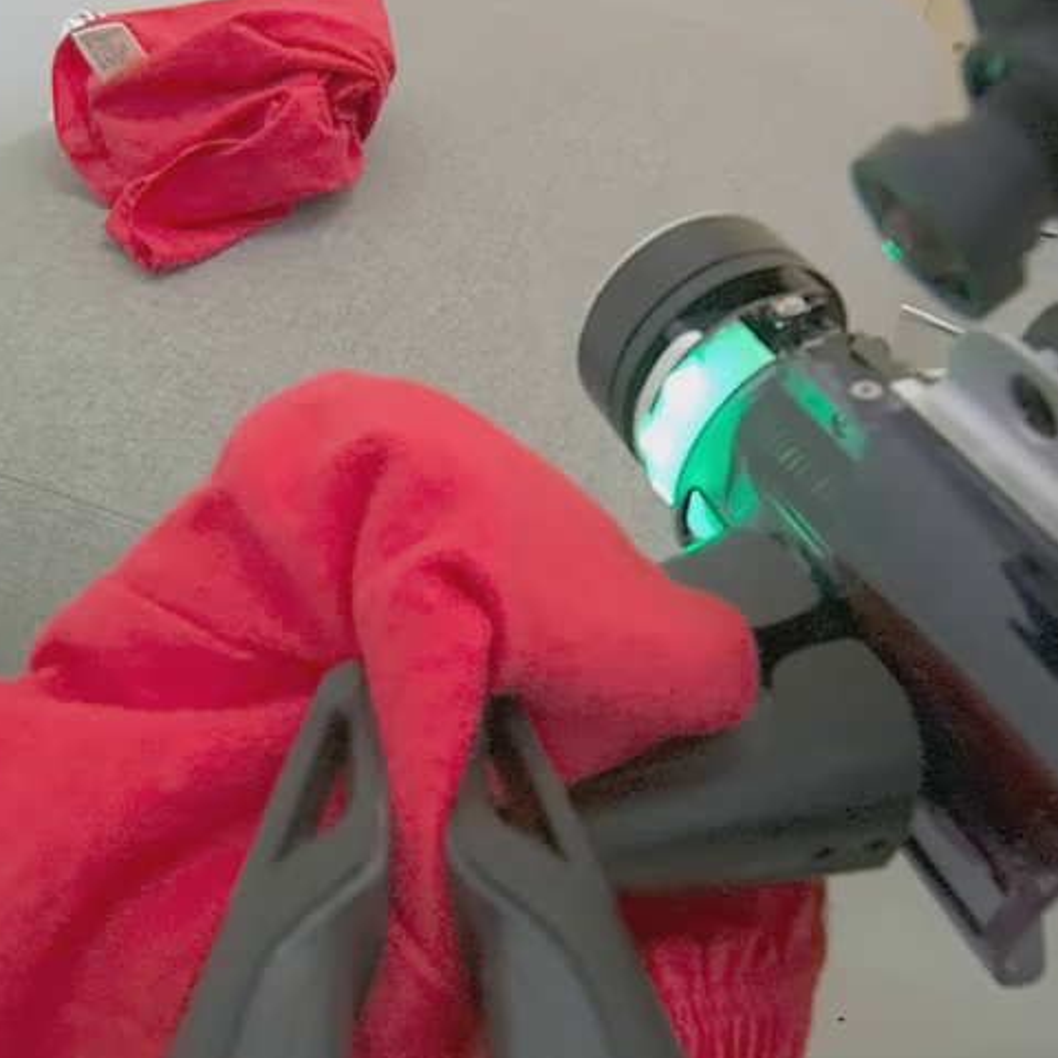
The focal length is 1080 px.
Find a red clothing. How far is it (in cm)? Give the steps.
Pixel: (217, 124)
Endpoints: (67, 154), (382, 102)
Size in the image = sqrt((382 - 67)^2 + (154 - 102)^2) = 319 px
Real size ≈ 16.2 cm
Distance = focal length * real size / size in the image = 1080 * 16.2 / 319 = 54.8 cm
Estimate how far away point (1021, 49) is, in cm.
8.6
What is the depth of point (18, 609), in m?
0.443
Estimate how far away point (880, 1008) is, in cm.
62.4
